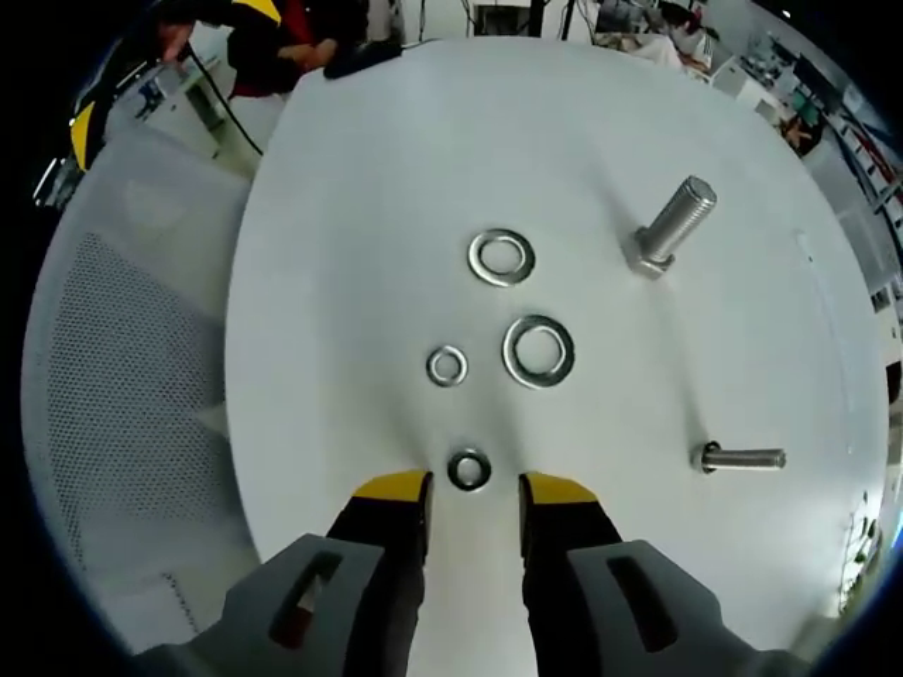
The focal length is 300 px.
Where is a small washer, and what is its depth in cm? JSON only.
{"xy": [490, 236], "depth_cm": 15.7}
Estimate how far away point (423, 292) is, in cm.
14.9
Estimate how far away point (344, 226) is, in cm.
16.3
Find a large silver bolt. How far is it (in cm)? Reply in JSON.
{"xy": [692, 203], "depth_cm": 9.5}
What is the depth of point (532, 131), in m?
0.187
